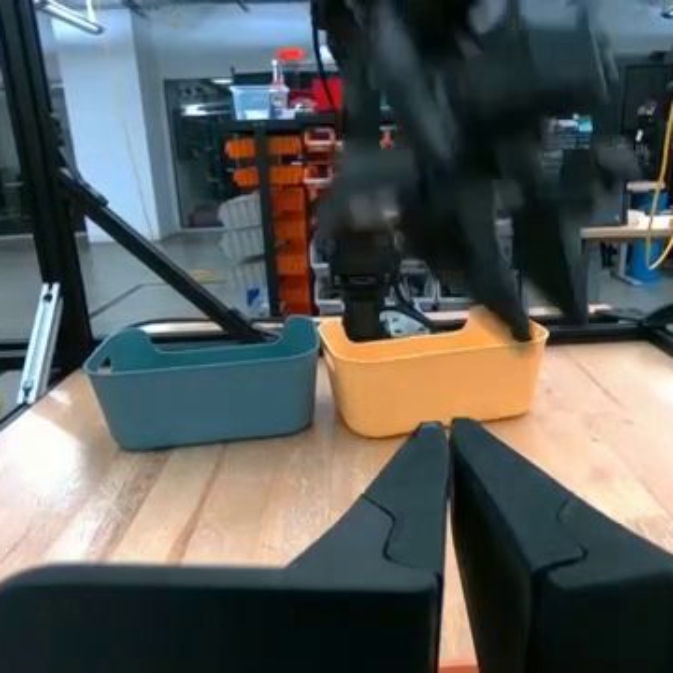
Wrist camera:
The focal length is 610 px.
The blue tray near (195, 395): left or right of the hand? Tell me briefly. -> My answer: left.
gripper pushed 25 cm where it points... still short of the yellow bin near (436, 376)? Reply YES or NO. -> YES
how much further does the gripper need to advance to be level with the blue tray near (195, 395)
A rough figure will do. Tell me briefly. -> Something like 37 cm.
